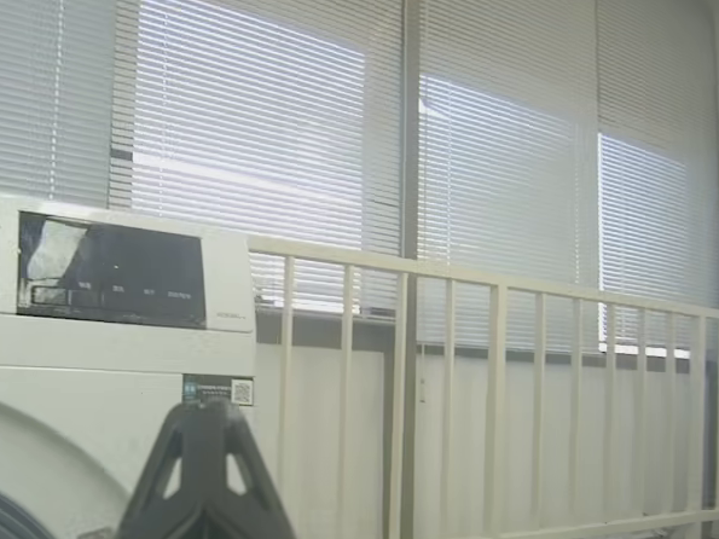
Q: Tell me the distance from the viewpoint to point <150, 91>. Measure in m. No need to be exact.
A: I'd estimate 1.3 meters.
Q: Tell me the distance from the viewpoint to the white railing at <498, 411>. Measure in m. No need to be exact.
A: I'd estimate 1.6 meters.
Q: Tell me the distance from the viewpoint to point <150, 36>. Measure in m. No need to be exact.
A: I'd estimate 1.3 meters.
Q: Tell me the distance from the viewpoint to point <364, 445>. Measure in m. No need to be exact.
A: I'd estimate 1.5 meters.
